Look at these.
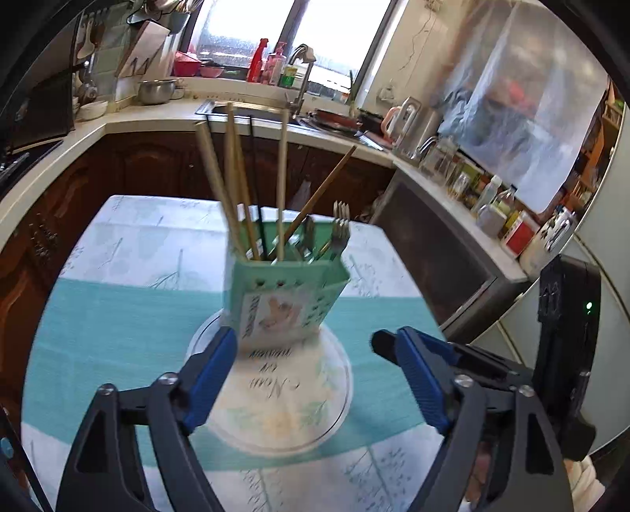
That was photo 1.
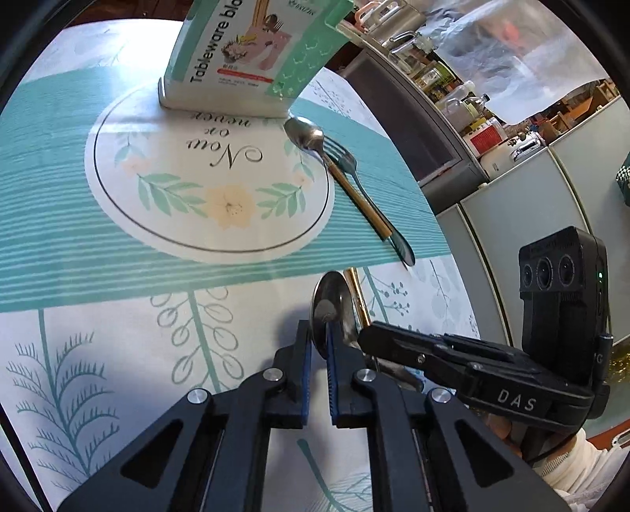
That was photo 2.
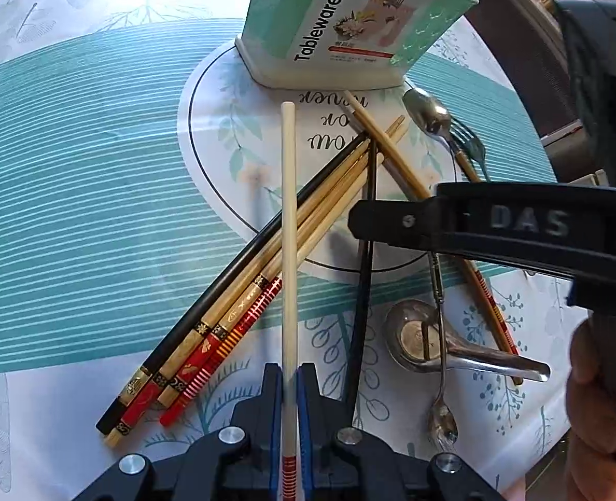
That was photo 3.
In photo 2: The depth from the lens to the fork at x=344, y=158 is 227 mm.
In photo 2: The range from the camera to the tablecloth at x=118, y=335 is 79 mm.
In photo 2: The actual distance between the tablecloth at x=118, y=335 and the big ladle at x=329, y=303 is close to 105 mm.
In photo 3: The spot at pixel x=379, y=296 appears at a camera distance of 185 mm.
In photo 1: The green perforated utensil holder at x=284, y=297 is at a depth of 247 mm.
